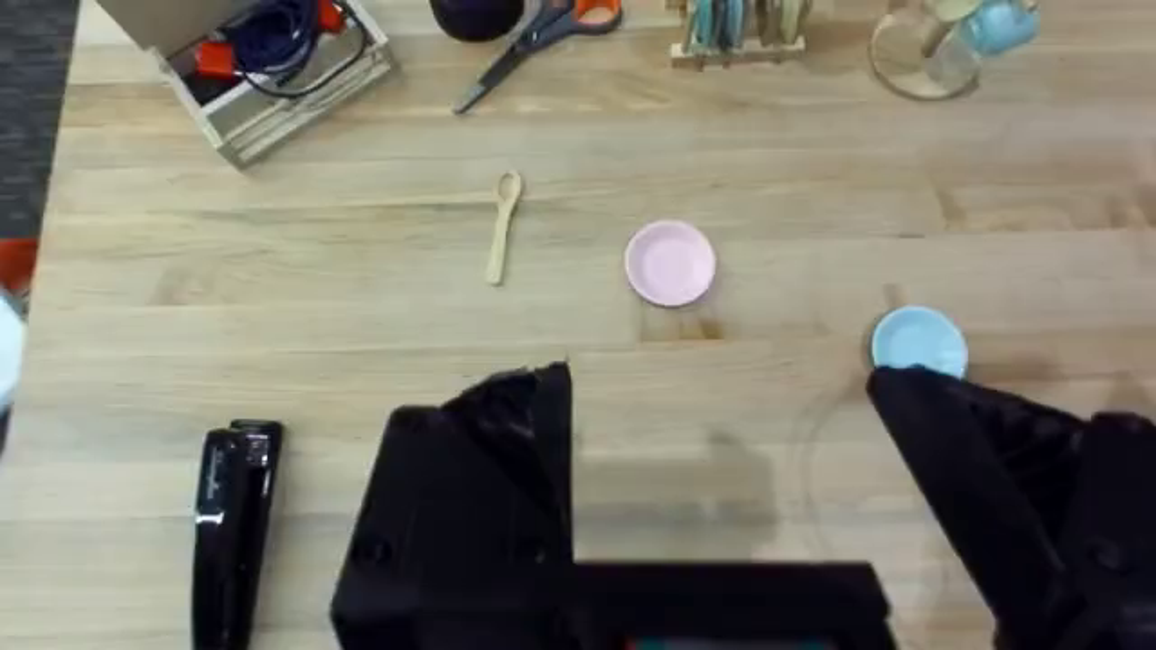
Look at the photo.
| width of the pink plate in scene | 78 millimeters. |
